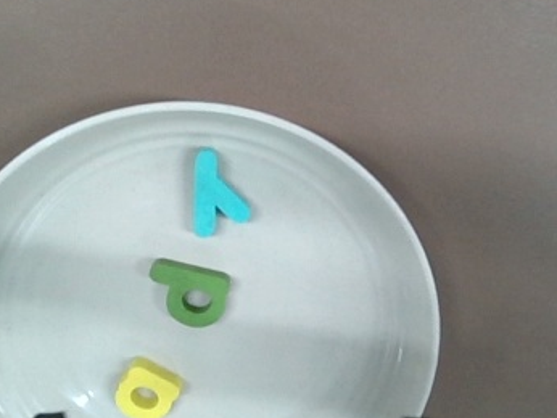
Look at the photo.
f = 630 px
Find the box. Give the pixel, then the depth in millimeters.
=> The camera can't see the box from here.
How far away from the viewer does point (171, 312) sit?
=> 257 millimetres
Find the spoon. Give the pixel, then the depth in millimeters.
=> This photo doesn't show any spoon.
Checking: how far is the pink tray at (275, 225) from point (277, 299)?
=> This photo doesn't show any pink tray.
